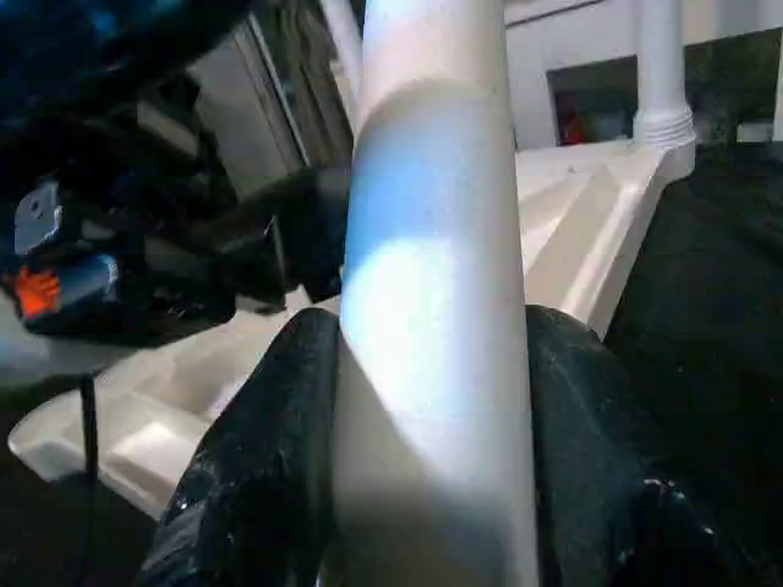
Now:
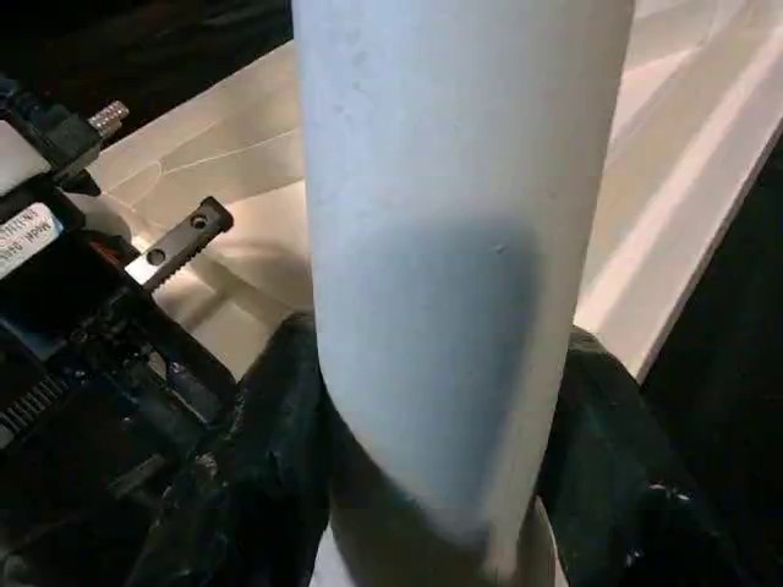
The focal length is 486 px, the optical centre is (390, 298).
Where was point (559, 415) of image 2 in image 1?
on the gripper
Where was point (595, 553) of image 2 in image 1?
on the gripper
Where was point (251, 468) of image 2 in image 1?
on the gripper
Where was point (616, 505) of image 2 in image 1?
on the gripper
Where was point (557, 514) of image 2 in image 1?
on the gripper
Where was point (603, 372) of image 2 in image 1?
on the gripper
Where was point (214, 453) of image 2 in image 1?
on the gripper
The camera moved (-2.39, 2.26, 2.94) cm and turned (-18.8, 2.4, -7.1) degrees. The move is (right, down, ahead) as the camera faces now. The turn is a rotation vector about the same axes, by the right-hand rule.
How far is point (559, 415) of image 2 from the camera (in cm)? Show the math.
In image 1: it moves with the camera, so can't triangulate
Depth by eye ≈ 8.0 cm
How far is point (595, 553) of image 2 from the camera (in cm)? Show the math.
In image 1: it moves with the camera, so can't triangulate
Depth by eye ≈ 7.1 cm
